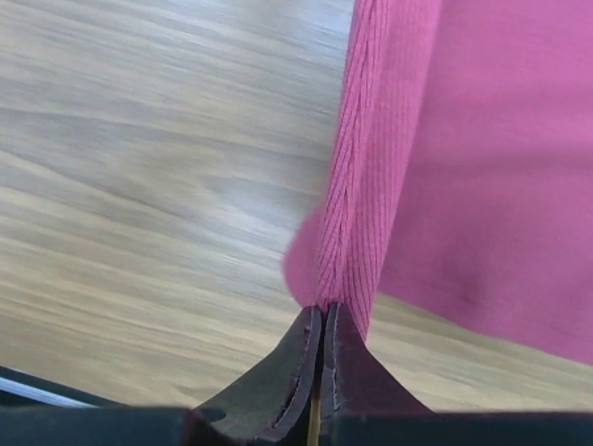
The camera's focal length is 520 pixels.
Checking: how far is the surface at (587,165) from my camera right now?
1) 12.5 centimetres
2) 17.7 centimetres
2
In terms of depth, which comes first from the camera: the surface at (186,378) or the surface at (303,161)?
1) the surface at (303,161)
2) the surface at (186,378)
1
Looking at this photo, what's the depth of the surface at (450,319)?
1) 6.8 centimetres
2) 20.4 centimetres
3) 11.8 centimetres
2
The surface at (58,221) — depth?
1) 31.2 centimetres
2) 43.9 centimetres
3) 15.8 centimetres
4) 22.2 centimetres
4
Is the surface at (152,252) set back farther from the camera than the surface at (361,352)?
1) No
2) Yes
2
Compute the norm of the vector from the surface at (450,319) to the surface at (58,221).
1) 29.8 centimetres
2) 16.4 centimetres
2
